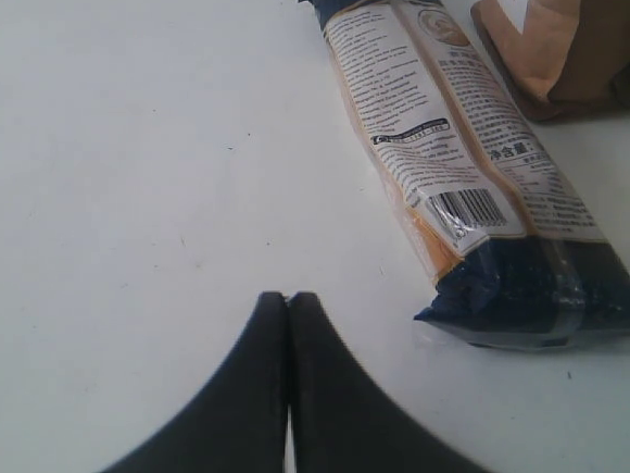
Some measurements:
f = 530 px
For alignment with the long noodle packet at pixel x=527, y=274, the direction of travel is right.
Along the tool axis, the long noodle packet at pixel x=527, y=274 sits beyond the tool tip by 0.082 m.
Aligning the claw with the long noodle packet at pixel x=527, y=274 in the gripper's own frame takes 0.093 m right and 0.032 m down.
